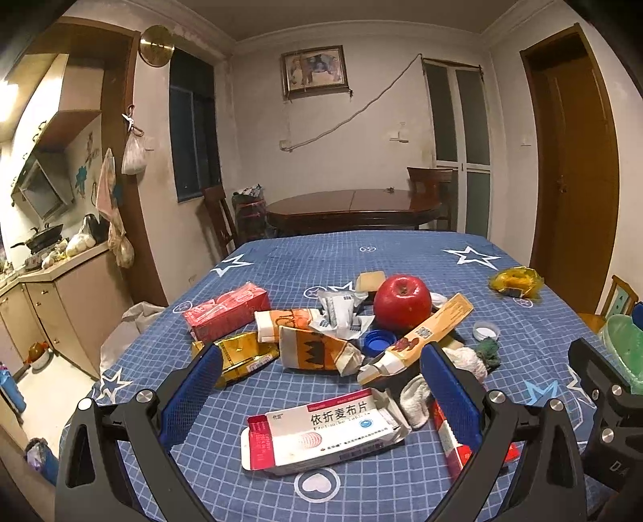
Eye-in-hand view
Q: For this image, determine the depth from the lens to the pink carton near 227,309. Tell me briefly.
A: Around 13.9 inches.
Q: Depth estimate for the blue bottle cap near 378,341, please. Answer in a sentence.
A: It's roughly 12.1 inches from the lens.
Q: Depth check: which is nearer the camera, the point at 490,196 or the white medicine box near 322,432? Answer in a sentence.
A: The white medicine box near 322,432 is closer.
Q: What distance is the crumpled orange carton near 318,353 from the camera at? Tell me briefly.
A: 10.6 inches or so.
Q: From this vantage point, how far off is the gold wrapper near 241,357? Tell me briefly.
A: Looks like 11.0 inches.
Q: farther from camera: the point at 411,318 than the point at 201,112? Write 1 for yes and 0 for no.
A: 0
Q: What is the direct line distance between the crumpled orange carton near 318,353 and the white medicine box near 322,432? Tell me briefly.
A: About 3.7 inches, straight-line.
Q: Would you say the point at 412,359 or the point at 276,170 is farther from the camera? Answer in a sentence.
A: The point at 276,170 is further away.
